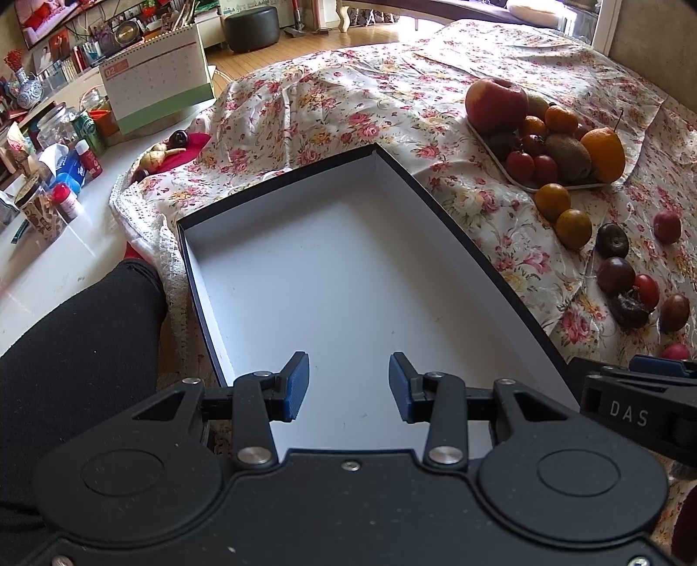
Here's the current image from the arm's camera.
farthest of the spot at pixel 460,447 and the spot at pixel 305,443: The spot at pixel 305,443.
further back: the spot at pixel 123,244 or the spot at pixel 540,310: The spot at pixel 123,244.
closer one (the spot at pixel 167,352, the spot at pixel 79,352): The spot at pixel 79,352.
